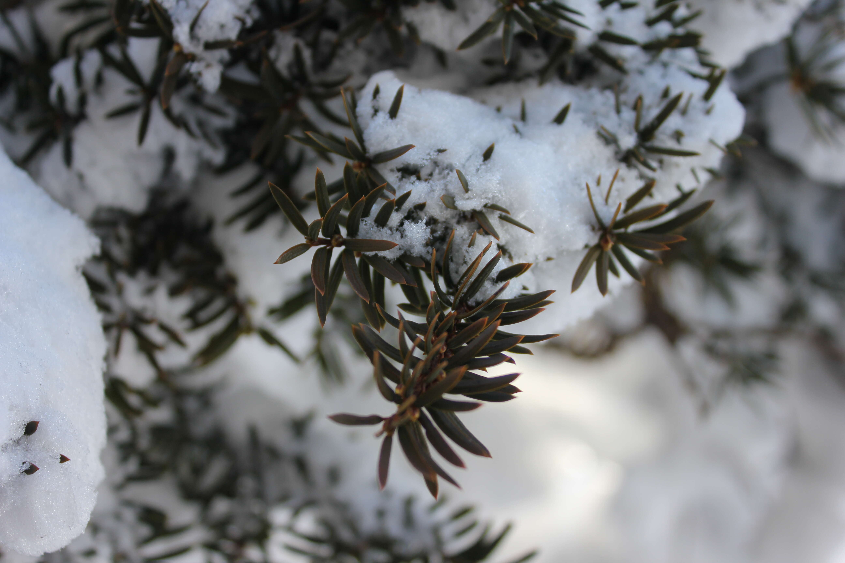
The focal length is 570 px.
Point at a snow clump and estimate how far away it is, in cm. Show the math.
Location: (537, 169)
Edges: (364, 223), (739, 132)
Span in the image = √((739 - 364)² + (223 - 132)²) = 386 px
Actual span ≈ 12.5 cm
Distance = focal length · actual span / span in the image = 570 · 12.5 / 386 = 18.5 cm
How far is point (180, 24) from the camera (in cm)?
18.6
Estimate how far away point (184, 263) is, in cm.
24.0
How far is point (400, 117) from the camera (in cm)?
17.8
